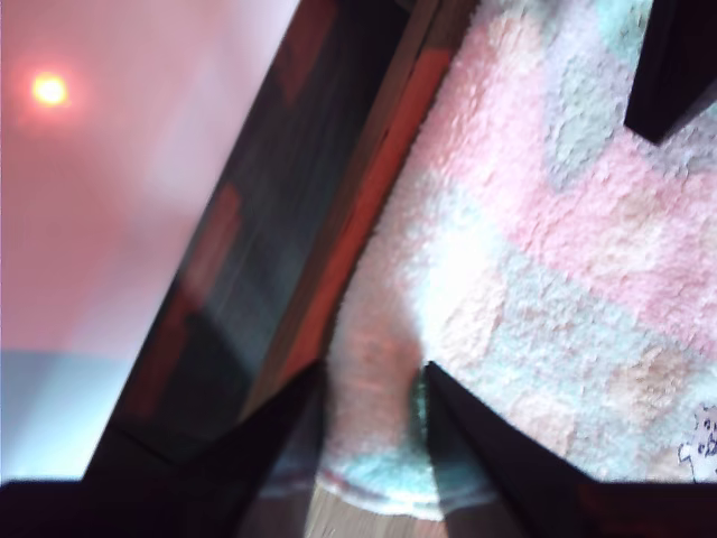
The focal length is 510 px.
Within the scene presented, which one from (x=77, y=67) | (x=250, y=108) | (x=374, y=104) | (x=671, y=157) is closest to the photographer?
(x=77, y=67)

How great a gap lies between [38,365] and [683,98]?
0.519 feet

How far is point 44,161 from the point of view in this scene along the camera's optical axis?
4.01 inches

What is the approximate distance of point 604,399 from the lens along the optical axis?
0.581 ft

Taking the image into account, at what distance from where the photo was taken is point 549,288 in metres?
0.164

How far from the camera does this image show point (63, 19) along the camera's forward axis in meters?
0.102

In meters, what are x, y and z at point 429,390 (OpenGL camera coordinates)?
(0.015, -0.028, -0.118)

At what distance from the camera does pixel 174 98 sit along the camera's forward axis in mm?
113

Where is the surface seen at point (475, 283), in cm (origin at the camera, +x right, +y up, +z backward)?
(3.2, -0.3, -14.7)

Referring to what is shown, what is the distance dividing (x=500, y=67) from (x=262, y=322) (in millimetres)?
97

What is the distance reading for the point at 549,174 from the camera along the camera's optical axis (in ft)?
0.535

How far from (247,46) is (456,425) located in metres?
0.098

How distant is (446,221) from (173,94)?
73mm

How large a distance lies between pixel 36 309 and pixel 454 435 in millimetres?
87

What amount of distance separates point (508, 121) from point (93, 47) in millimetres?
106

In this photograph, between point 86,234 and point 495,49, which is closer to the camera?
point 86,234

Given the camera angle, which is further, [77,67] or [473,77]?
[473,77]

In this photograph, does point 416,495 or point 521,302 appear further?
point 521,302

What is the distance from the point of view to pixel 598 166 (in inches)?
6.81

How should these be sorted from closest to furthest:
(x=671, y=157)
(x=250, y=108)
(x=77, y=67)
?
1. (x=77, y=67)
2. (x=250, y=108)
3. (x=671, y=157)

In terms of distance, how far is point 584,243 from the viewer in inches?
6.76

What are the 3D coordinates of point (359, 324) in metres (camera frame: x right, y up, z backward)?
(-0.002, -0.013, -0.128)

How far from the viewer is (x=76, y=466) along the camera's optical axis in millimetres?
109
